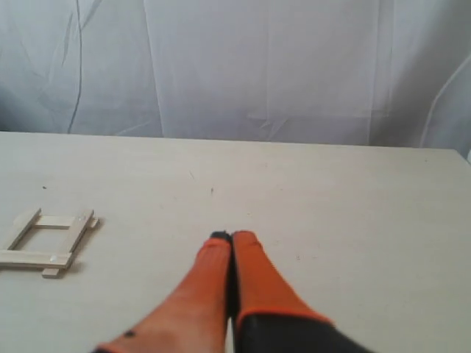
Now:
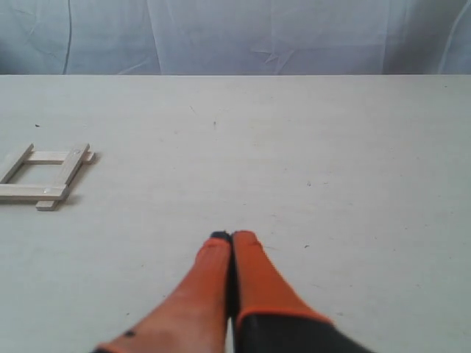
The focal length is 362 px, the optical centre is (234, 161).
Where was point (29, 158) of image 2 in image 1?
[37, 223]
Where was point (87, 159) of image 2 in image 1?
[92, 225]
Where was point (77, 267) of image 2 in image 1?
[79, 339]
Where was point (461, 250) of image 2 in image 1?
[437, 331]
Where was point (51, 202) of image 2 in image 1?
[56, 270]
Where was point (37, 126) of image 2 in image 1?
[44, 188]
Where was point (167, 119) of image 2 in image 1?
[168, 184]
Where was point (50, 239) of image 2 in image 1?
[54, 309]
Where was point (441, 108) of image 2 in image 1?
[421, 183]
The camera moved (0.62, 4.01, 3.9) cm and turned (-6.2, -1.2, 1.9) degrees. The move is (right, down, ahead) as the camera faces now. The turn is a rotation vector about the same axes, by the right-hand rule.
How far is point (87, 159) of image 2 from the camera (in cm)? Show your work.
Same point in image 1: (92, 225)
Lens distortion: small
Corrected for the turn = (92, 225) rotated by (6.2, 1.2, -1.9) degrees = (104, 189)
Disparity in y = 189 - 159 = 30 px
Pixels from centre = 189 - 161 = 28 px
Depth = (focal length * move down - pixels from centre * move ahead) / disparity = (362 * 4.01 - 28 * 3.9) / 30 = (1451.62 - 109.2) / 30 = 1342.42 / 30 = 44.7 cm
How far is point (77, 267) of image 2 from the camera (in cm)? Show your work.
Same point in image 1: (79, 339)
Lens distortion: small
Corrected for the turn = (79, 339) rotated by (6.2, 1.2, -1.9) degrees = (100, 296)
Disparity in y = 296 - 267 = 29 px
Pixels from centre = 296 - 161 = 135 px
Depth = (focal length * move down - pixels from centre * move ahead) / disparity = (362 * 4.01 - 135 * 3.9) / 29 = (1451.62 - 526.5) / 29 = 925.12 / 29 = 31.9 cm
